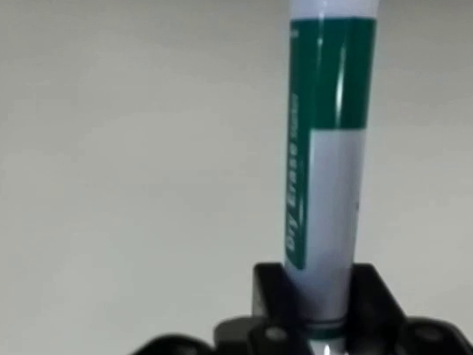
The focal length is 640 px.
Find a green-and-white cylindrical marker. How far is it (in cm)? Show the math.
Position in the image: (333, 3)
Endpoints: (286, 176), (360, 178)
Span in pixels = sqrt((360 - 286)^2 + (178 - 176)^2) = 74 px
Real span ≈ 1.6 cm
Distance = focal length * real span / span in pixels = 640 * 1.6 / 74 = 13.8 cm
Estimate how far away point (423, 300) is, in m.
0.459
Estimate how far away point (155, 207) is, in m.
0.479
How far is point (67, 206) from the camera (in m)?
0.485
